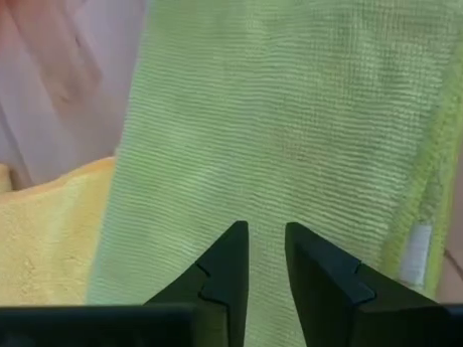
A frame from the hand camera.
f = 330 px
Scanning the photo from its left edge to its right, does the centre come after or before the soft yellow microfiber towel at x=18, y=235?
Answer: After.
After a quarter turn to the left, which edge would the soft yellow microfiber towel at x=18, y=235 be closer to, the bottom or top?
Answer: Bottom.
